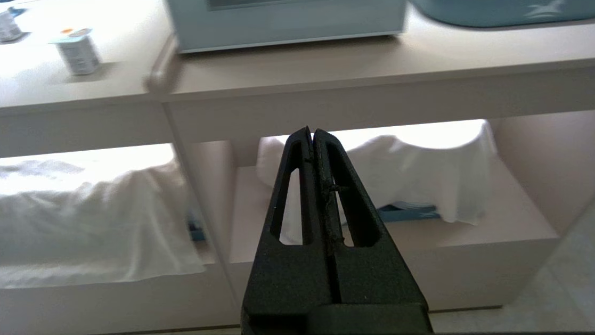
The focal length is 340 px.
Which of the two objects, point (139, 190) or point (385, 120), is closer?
point (385, 120)

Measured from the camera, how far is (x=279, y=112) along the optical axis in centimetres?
54.4

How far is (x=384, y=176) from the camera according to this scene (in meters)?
0.812

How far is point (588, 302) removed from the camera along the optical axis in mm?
1176

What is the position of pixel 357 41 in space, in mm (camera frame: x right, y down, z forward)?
(102, -217, 595)

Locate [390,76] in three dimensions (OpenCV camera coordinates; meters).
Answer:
(0.137, -0.134, 0.515)

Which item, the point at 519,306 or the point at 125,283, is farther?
the point at 519,306

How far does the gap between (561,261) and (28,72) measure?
1645 mm

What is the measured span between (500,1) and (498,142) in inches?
23.45

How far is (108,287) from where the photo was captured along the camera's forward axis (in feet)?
2.912

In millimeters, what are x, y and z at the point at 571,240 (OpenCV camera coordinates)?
(1010, 268, 1317)

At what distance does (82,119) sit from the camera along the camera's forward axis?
0.529 m

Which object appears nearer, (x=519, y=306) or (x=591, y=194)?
(x=591, y=194)

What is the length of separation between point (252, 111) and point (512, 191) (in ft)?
2.671

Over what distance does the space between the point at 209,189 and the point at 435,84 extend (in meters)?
0.468

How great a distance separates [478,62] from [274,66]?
313 millimetres

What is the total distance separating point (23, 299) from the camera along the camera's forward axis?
0.905m

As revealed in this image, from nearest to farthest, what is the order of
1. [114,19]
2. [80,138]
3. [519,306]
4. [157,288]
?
[80,138] < [114,19] < [157,288] < [519,306]

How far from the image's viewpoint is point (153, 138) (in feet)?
1.870

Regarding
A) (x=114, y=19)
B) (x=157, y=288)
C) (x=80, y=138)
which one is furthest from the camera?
(x=157, y=288)

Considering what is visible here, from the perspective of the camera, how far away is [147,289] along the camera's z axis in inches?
35.89

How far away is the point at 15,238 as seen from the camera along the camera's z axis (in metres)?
0.851

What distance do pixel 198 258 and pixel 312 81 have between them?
1.847 ft
